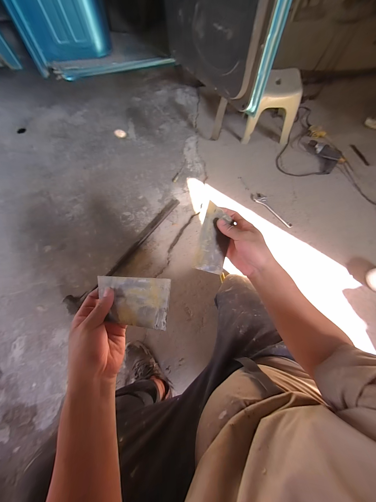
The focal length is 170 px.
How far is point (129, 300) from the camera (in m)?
0.277
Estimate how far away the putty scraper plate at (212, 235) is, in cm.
36.5
